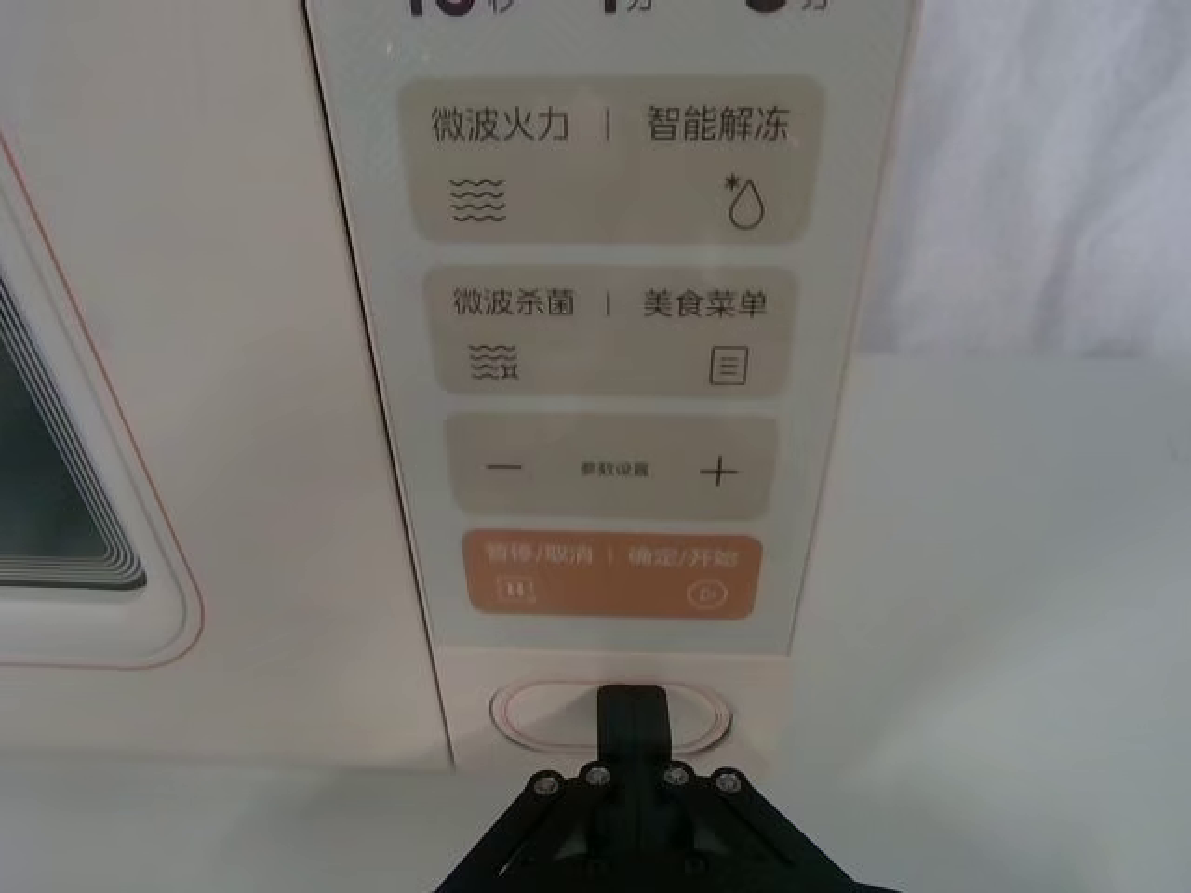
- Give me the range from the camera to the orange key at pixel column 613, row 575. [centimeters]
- 14.7 centimeters.
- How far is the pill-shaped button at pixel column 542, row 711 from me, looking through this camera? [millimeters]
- 174 millimeters.
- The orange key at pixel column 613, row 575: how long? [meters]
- 0.059 meters.
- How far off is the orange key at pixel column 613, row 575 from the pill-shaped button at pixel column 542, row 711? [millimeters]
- 48 millimeters.
